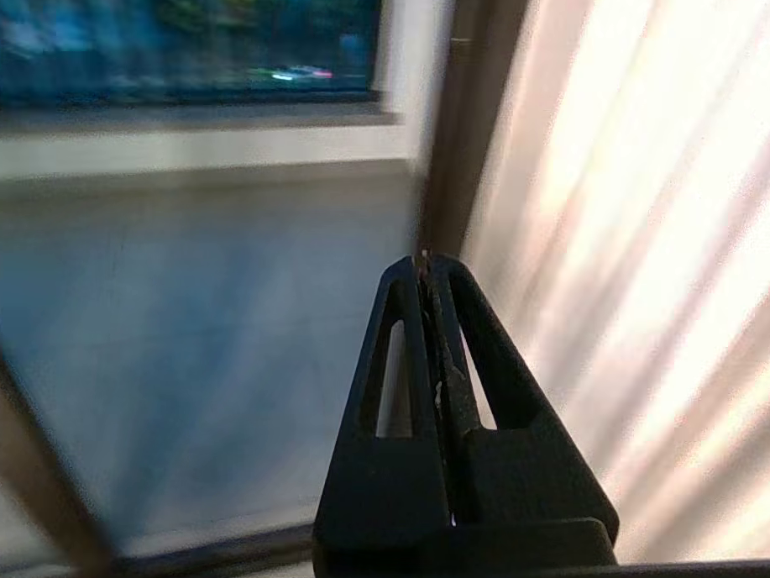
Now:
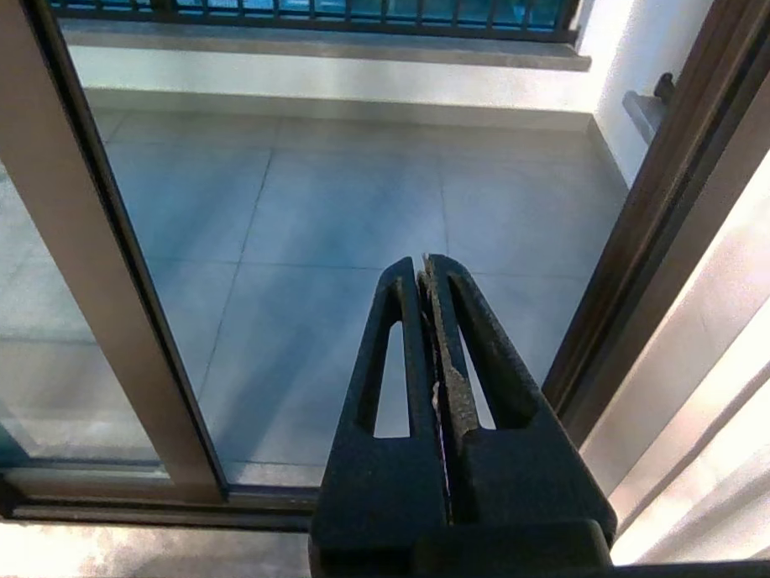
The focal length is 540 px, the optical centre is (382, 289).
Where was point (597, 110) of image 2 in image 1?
[411, 155]
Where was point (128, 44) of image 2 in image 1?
out of view
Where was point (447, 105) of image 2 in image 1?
[280, 164]
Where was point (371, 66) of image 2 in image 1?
[203, 136]
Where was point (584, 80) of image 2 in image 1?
[397, 131]
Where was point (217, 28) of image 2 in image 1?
[39, 113]
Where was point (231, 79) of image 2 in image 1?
[62, 161]
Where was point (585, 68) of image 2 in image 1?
[396, 121]
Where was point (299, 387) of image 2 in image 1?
[180, 455]
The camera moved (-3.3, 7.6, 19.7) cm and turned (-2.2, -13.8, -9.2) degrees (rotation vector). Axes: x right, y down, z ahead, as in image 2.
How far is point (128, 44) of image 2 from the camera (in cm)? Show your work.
Same point in image 1: out of view, so can't triangulate
Estimated depth ≈ 187.4 cm
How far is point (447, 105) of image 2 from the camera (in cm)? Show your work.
Same point in image 1: (280, 164)
Lens distortion: small
Corrected for the turn = (280, 164) rotated by (2.2, 13.8, 9.2) degrees = (433, 139)
Shift in y = 139 − 105 = 34 px
Pixels from centre = 139 − 289 = -150 px
Depth = (focal length × move down − pixels from centre × move ahead) ÷ shift = (540 × 7.6 − (-150) × 19.7) ÷ 34 = (4104 − (-2955)) ÷ 34 = 7059 ÷ 34 = 207.6 cm
